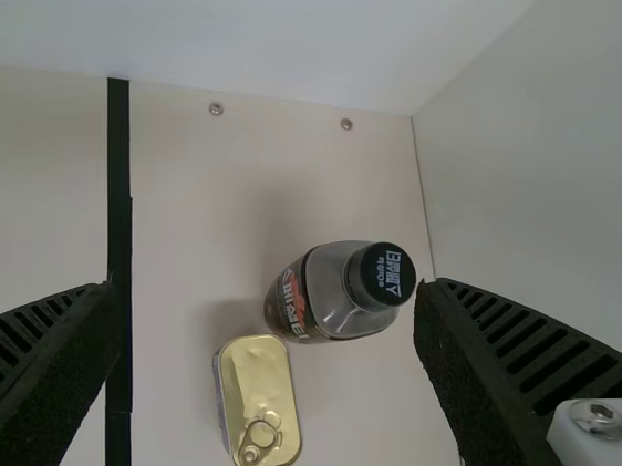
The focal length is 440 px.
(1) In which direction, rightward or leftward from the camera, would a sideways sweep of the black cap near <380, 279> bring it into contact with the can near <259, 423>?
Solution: leftward
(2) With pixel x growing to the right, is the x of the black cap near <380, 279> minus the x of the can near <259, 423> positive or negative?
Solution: positive
